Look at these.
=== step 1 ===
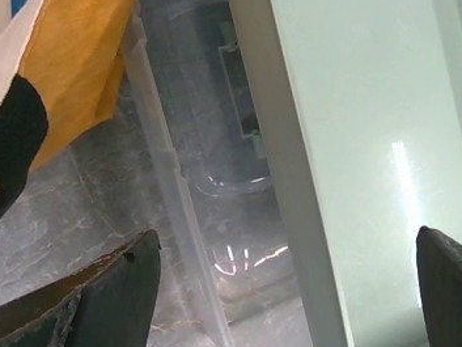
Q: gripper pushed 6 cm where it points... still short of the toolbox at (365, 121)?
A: yes
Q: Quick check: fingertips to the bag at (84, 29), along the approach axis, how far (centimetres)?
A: 13.2
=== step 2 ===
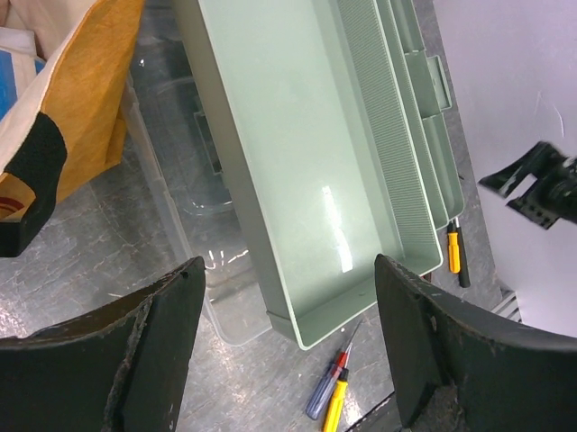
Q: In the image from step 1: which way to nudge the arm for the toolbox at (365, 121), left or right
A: right
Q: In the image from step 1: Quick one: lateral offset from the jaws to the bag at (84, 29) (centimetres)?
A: left 9.9
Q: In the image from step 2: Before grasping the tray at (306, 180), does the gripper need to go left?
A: no
